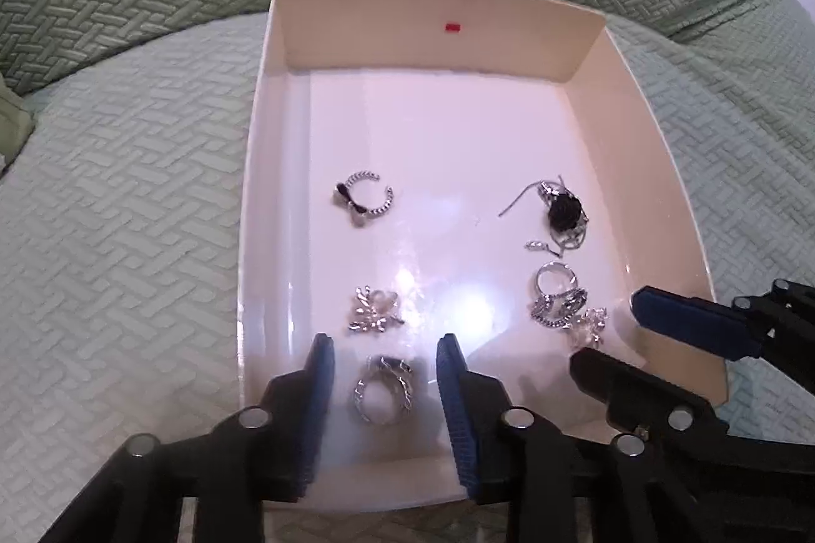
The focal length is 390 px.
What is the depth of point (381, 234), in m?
0.159
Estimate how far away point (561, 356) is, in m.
0.146
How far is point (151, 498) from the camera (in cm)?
5.1
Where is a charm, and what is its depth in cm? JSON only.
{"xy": [375, 309], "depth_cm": 14.6}
